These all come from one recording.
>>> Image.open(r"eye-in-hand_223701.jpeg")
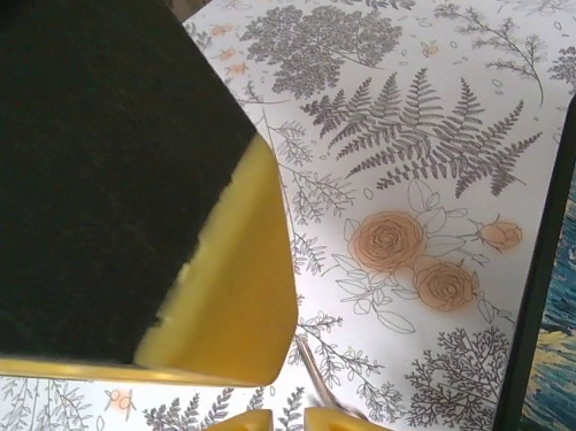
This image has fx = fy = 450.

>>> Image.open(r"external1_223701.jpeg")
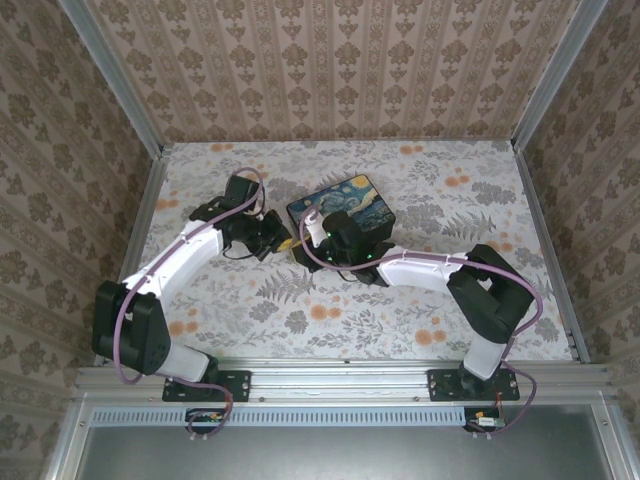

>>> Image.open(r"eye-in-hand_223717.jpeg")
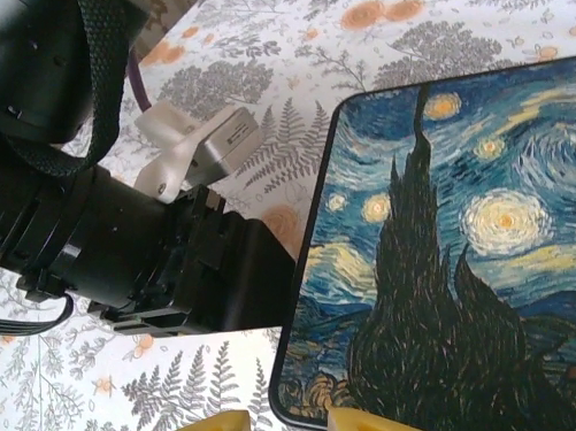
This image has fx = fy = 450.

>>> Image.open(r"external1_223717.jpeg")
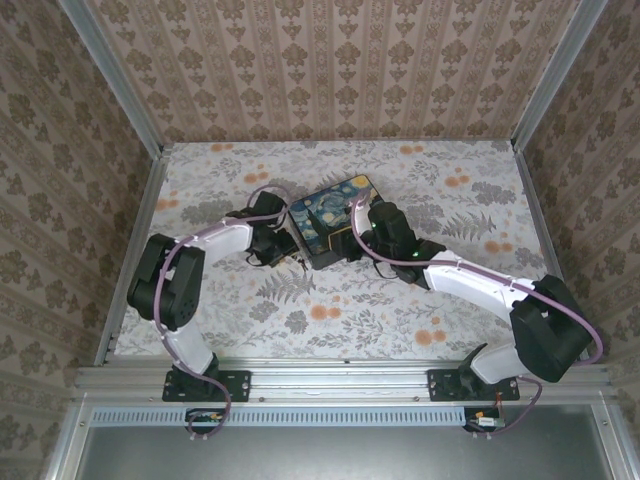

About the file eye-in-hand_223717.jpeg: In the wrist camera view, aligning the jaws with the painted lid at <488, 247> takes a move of 7.9 cm to the right and 0.2 cm up.
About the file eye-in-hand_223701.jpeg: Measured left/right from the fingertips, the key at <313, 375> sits 1.4 cm to the right.
